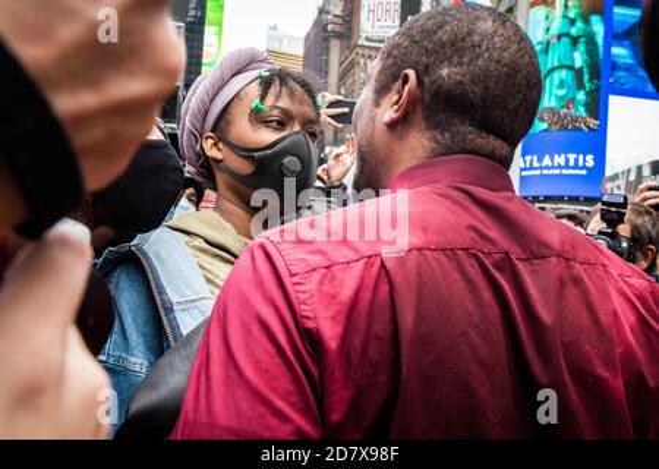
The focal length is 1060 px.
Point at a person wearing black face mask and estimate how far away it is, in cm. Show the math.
Position in the image: (204, 245)
Opposite edges: (113, 421), (286, 72)
Span in pixels = sqrt((286 - 113)**2 + (421 - 72)**2) = 390 px
True span ~ 64.0 cm
Distance = focal length * true span / span in pixels = 1060 * 64.0 / 390 = 173.9 cm
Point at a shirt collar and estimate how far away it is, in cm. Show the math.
Position in the image: (456, 173)
Opposite edges: (391, 182), (508, 175)
Span in pixels = sqrt((508 - 391)**2 + (182 - 175)**2) = 117 px
True span ~ 14.6 cm
Distance = focal length * true span / span in pixels = 1060 * 14.6 / 117 = 132.3 cm
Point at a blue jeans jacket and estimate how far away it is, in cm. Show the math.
Position in the image: (148, 307)
Opposite edges: (114, 430), (172, 230)
Span in pixels = sqrt((172 - 114)**2 + (430 - 230)**2) = 208 px
True span ~ 29.2 cm
Distance = focal length * true span / span in pixels = 1060 * 29.2 / 208 = 148.8 cm
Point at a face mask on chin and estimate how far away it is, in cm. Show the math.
Position in the image: (278, 166)
Opposite edges: (218, 166), (318, 163)
Span in pixels = sqrt((318 - 218)**2 + (166 - 163)**2) = 100 px
True span ~ 16.5 cm
Distance = focal length * true span / span in pixels = 1060 * 16.5 / 100 = 174.9 cm
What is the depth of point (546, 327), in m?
1.219
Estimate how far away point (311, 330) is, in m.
1.179
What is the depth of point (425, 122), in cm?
136.0
